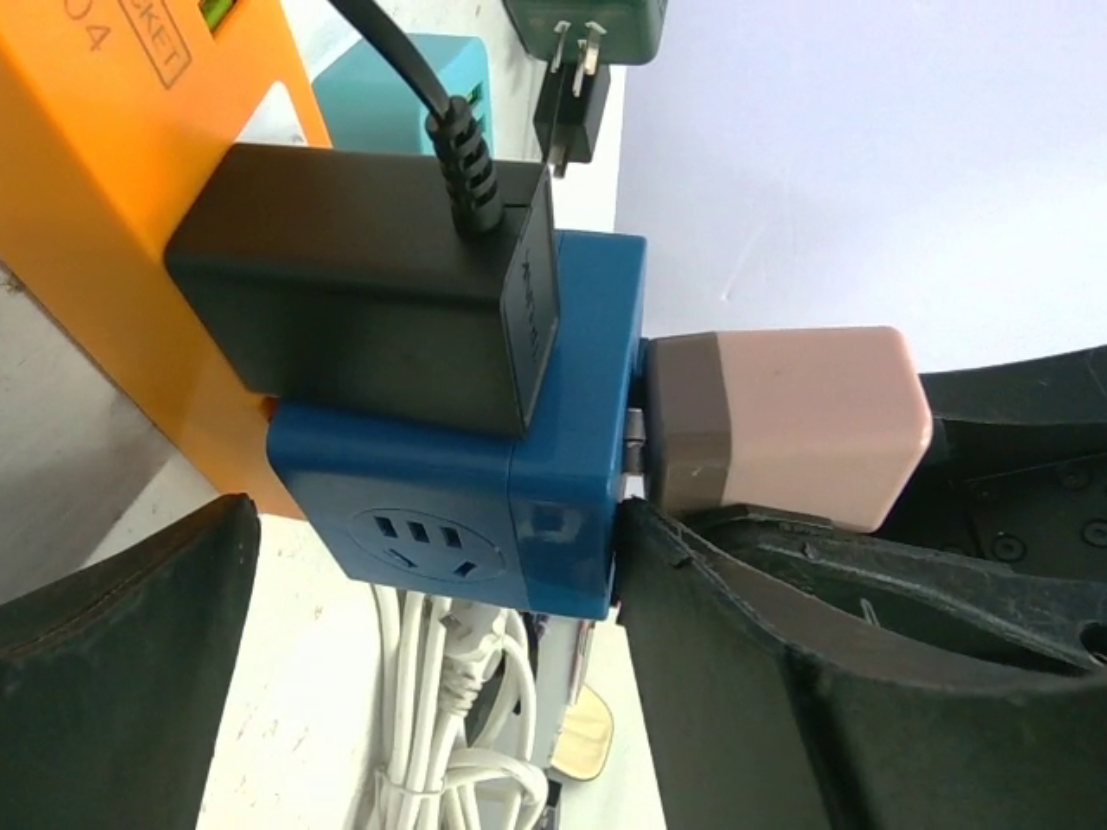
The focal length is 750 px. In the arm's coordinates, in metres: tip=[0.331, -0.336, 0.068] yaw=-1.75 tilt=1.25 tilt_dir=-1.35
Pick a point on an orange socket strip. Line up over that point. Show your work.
Orange socket strip: at (61, 108)
Spot straight below the gripper: (230, 464)
Offset right in the image ≈ -0.045 m
Offset up in the image ≈ 0.078 m
Image right, in the arm's axes = (cos(yaw), sin(yaw)) = (cos(-1.75), sin(-1.75)) = (-0.178, -0.984)
Image up, in the arm's axes = (-sin(yaw), cos(yaw)) = (0.984, -0.178)
Move = offset right × image right + offset up × image up = -0.045 × (-0.178, -0.984) + 0.078 × (0.984, -0.178) = (0.085, 0.030) m
Goal = tip + move = (0.331, -0.336) + (0.085, 0.030) = (0.416, -0.306) m
Length of the move = √(0.085² + 0.030²) = 0.090 m
Already lined up (within 0.02 m)? 0.090 ≥ 0.02, so no
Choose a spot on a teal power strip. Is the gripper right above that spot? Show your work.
Teal power strip: at (372, 111)
Spot straight below the gripper: (230, 464)
Offset right in the image ≈ 0.063 m
Offset up in the image ≈ 0.066 m
Image right, in the arm's axes = (cos(yaw), sin(yaw)) = (cos(-1.75), sin(-1.75)) = (-0.178, -0.984)
Image up, in the arm's axes = (-sin(yaw), cos(yaw)) = (0.984, -0.178)
Move = offset right × image right + offset up × image up = 0.063 × (-0.178, -0.984) + 0.066 × (0.984, -0.178) = (0.054, -0.074) m
Goal = tip + move = (0.331, -0.336) + (0.054, -0.074) = (0.385, -0.410) m
Length of the move = √(0.054² + (-0.074)²) = 0.092 m
Lined up (within 0.02 m)? 0.092 ≥ 0.02, so no
